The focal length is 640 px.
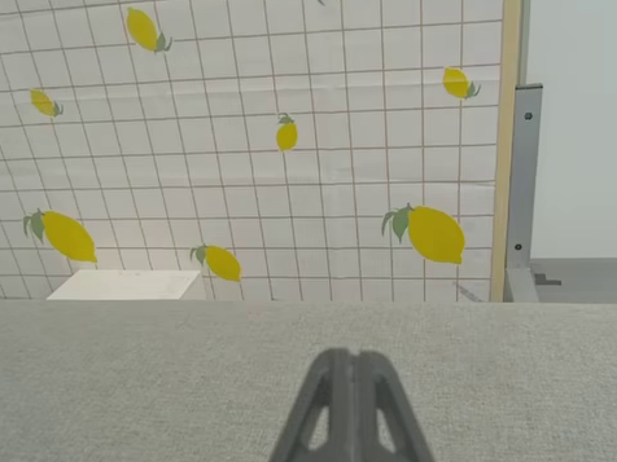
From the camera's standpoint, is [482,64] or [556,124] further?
[556,124]

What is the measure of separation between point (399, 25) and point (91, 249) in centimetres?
59.1

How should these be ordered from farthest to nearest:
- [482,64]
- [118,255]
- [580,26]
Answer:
[118,255] → [580,26] → [482,64]

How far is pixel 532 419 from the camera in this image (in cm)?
30.1

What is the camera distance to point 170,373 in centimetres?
37.2

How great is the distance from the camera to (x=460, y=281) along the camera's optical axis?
0.934 meters

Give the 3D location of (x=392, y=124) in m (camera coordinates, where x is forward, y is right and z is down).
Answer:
(0.870, 0.113, -0.139)

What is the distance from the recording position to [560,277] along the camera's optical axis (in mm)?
1100

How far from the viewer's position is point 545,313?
40.9 cm

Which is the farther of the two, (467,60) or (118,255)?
(118,255)

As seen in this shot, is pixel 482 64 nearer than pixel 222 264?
Yes

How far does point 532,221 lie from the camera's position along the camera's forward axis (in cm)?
106.4

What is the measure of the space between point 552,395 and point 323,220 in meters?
0.642

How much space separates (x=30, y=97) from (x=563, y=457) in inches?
35.69

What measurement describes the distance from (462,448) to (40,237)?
3.054 ft

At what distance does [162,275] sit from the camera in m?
1.025

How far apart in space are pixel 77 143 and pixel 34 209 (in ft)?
0.490

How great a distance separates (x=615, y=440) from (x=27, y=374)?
32.8 cm

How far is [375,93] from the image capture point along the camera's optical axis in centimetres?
85.9

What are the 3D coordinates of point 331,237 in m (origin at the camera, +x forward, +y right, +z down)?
(0.952, 0.035, 0.011)

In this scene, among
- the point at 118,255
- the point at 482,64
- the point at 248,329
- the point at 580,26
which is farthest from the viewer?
the point at 118,255

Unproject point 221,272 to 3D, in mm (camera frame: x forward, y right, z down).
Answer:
(1017, -136, 67)

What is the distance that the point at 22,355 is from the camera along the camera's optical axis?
40.9 cm
